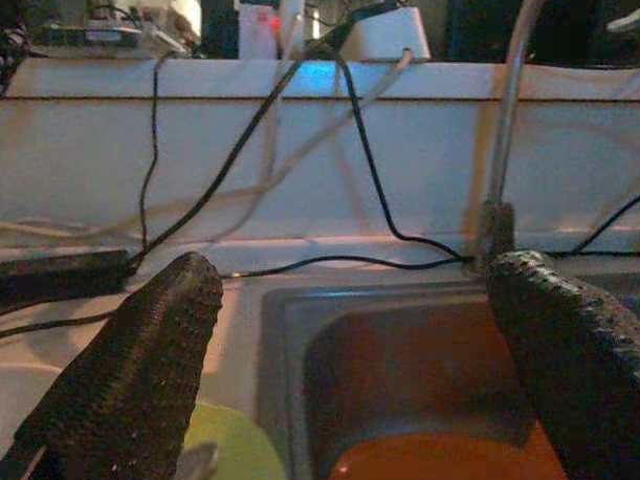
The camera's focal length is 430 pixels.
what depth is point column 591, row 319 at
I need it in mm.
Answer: Estimated at 67 mm.
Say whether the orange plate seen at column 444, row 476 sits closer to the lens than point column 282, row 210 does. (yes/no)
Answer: Yes
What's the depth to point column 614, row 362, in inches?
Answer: I'd estimate 2.4 in.
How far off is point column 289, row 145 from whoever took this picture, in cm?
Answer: Somewhere near 45.1 cm.
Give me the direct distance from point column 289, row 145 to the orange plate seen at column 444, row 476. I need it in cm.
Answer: Somewhere around 36.2 cm.
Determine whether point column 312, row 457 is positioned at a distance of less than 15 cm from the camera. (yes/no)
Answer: No
